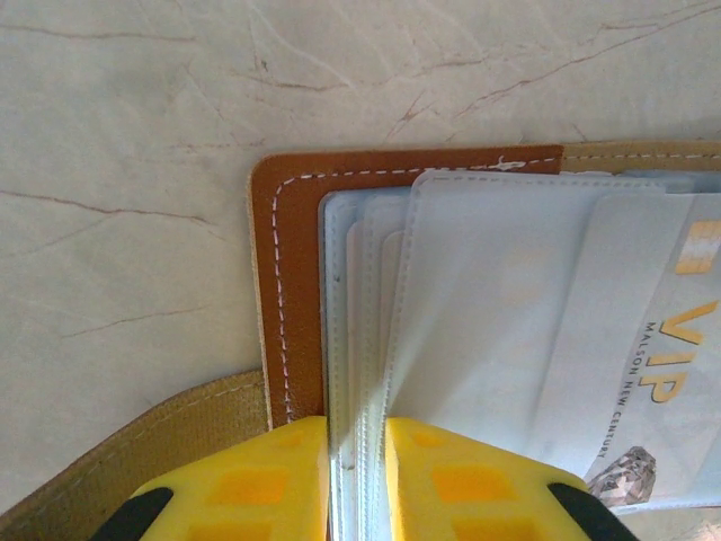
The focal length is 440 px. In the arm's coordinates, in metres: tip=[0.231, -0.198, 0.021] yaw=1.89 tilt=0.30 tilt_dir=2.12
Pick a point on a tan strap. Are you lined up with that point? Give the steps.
Tan strap: at (214, 416)
Spot straight below the gripper: (357, 439)
Error right in the picture ≈ -0.028 m
Error up in the picture ≈ 0.009 m
Picture right, in the arm's axes = (cos(yaw), sin(yaw)) = (cos(1.89), sin(1.89)) = (-0.314, 0.949)
Picture up, in the arm's axes = (-sin(yaw), cos(yaw)) = (-0.949, -0.314)
Move = error right × picture right + error up × picture up = -0.028 × (-0.314, 0.949) + 0.009 × (-0.949, -0.314) = (0.000, -0.029) m
Target = tip + move = (0.231, -0.198) + (0.000, -0.029) = (0.231, -0.227) m
Length of the move = √(0.000² + (-0.029)²) = 0.029 m
Lined up (within 0.02 m)? 0.029 ≥ 0.02, so no
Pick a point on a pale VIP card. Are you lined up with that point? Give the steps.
Pale VIP card: at (665, 419)
Spot straight below the gripper: (357, 439)
Error right in the picture ≈ 0.076 m
Error up in the picture ≈ -0.007 m (measured parallel to the ground, though from here the point appears above the landing spot)
Picture right, in the arm's axes = (cos(yaw), sin(yaw)) = (cos(1.89), sin(1.89)) = (-0.314, 0.949)
Picture up, in the arm's axes = (-sin(yaw), cos(yaw)) = (-0.949, -0.314)
Move = error right × picture right + error up × picture up = 0.076 × (-0.314, 0.949) + (-0.007) × (-0.949, -0.314) = (-0.017, 0.074) m
Target = tip + move = (0.231, -0.198) + (-0.017, 0.074) = (0.214, -0.124) m
Length of the move = √((-0.017)² + 0.074²) = 0.076 m
Lined up (within 0.02 m)? 0.076 ≥ 0.02, so no
